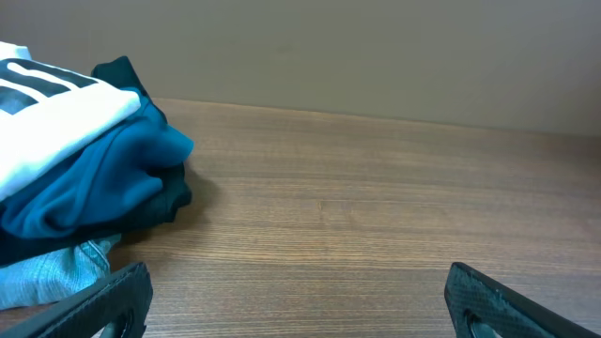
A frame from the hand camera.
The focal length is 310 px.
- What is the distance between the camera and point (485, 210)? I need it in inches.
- 16.5 in
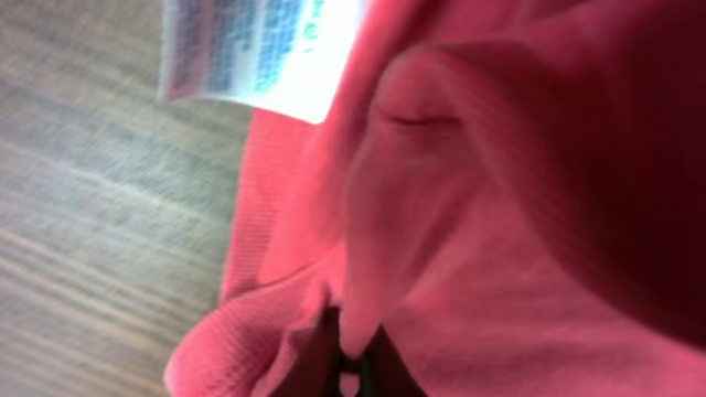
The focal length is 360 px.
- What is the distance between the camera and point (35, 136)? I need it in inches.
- 3.5 in
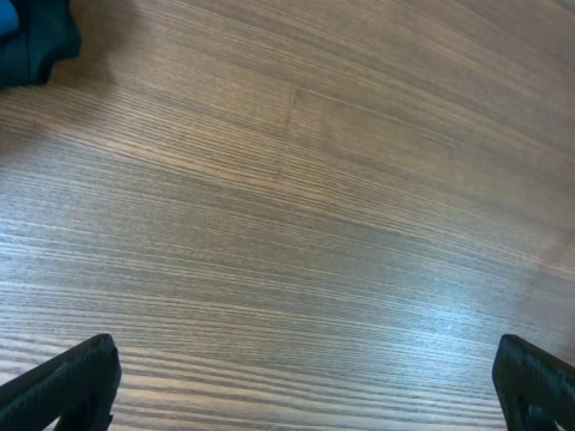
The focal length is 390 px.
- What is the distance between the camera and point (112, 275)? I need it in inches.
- 9.8 in
